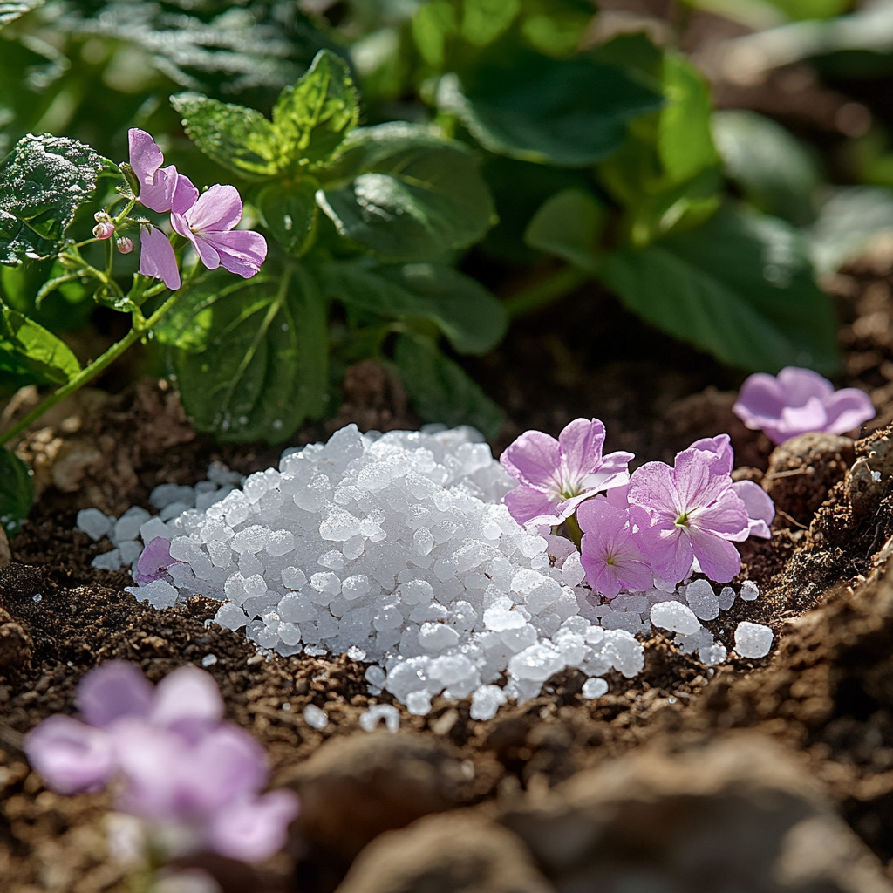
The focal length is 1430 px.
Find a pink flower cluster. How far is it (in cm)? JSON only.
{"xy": [637, 507], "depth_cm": 24.3}
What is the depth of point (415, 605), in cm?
23.3
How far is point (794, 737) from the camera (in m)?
0.198
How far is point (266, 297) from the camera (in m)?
0.282
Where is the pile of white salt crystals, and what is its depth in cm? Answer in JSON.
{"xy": [411, 569], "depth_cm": 24.0}
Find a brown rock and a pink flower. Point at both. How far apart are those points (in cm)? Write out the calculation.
Brown rock: pixel (371, 788), depth ≈ 18.5 cm
Pink flower: pixel (166, 757), depth ≈ 16.4 cm
Difference across the image ≈ 2.4 cm
Depth difference = 18.5 − 16.4 = 2.1 cm
Distance = √(difference across the image² + depth difference²) = √(2.4² + 2.1²) = 3.2 cm
